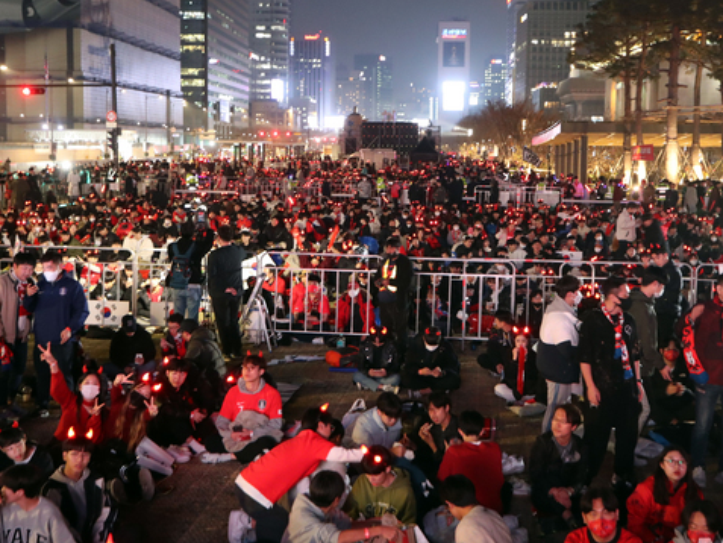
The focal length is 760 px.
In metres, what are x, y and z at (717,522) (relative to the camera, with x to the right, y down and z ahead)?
(2.15, 1.51, 4.65)

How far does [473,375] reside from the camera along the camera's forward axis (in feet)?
33.0

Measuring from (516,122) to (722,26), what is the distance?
40970mm

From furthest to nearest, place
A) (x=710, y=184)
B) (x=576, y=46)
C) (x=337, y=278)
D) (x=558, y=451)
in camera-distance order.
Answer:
(x=576, y=46)
(x=710, y=184)
(x=337, y=278)
(x=558, y=451)

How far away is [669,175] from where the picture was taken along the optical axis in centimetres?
3729

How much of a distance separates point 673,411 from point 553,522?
2850 millimetres

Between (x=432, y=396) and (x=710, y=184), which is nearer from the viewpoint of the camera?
(x=432, y=396)

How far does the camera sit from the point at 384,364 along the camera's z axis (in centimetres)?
946

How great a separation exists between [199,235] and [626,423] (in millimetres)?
7090

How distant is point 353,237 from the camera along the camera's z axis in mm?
16004

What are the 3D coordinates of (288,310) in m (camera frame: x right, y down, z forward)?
(-1.14, 0.60, 12.01)

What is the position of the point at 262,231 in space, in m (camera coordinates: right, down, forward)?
(-2.31, -0.95, 17.92)

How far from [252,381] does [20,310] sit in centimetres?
286

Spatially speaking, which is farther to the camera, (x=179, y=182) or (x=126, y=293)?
(x=179, y=182)

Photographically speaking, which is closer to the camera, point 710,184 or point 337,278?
point 337,278

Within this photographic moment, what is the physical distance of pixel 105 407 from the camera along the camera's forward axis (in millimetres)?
6934

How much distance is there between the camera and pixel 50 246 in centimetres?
1215

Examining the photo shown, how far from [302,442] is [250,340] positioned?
6.00 metres

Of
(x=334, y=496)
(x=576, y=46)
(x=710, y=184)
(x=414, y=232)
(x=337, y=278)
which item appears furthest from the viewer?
(x=576, y=46)

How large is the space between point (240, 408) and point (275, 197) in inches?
816

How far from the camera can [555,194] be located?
25768 millimetres

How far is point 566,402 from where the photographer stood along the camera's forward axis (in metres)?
7.19

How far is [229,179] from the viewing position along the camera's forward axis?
1364 inches
